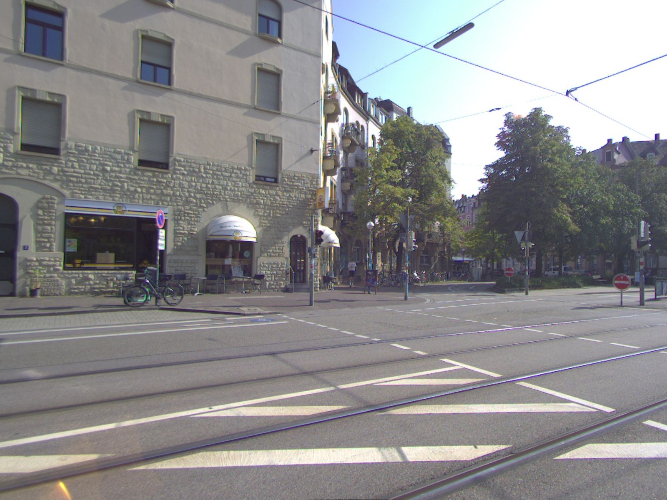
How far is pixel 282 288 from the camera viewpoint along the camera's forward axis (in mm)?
20189

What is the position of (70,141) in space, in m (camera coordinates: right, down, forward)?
(-10.07, -3.99, 16.33)

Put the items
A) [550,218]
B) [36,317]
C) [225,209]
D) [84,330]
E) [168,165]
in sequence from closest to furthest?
[84,330] → [36,317] → [168,165] → [225,209] → [550,218]

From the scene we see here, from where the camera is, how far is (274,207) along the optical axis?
2040 cm

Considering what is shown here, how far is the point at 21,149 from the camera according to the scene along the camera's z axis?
15.6 metres

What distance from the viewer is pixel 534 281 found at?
28149mm

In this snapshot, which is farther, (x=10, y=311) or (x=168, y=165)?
(x=168, y=165)

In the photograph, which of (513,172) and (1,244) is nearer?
(1,244)

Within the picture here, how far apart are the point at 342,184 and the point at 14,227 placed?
21.8 meters

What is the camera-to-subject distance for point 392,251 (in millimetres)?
44954

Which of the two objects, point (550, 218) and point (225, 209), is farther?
point (550, 218)

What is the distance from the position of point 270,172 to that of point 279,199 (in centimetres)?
139

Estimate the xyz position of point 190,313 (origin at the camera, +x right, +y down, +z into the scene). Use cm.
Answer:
(-437, 188, 1284)

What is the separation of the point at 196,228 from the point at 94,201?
395 cm

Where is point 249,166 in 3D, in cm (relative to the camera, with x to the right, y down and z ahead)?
(-400, -380, 1983)

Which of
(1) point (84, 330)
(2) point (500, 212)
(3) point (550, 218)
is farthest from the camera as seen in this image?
(2) point (500, 212)

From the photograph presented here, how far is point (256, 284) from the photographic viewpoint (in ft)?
65.1

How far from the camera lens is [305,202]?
21.2m

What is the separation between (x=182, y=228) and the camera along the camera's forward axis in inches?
718

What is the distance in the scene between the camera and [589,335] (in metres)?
8.30

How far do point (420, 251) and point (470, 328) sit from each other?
4384 centimetres

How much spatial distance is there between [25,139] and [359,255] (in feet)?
88.3

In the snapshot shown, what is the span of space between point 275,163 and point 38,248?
10178 millimetres
